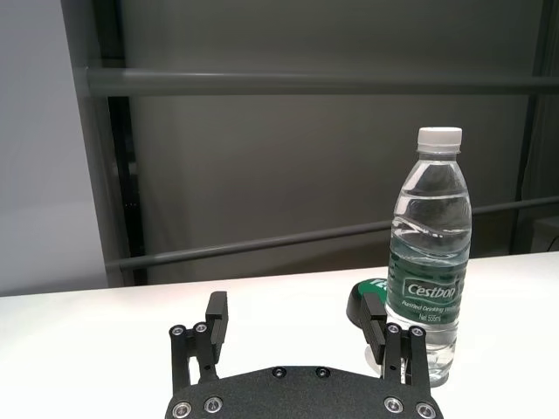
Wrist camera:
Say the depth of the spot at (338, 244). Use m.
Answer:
1.055 m
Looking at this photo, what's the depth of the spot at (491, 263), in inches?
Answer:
21.3 in
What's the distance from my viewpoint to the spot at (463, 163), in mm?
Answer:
1125 mm
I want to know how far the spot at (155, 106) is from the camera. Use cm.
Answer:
79.0 cm
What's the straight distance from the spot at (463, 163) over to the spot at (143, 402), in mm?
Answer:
1156 mm
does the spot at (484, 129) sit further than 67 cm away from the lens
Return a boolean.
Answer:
True
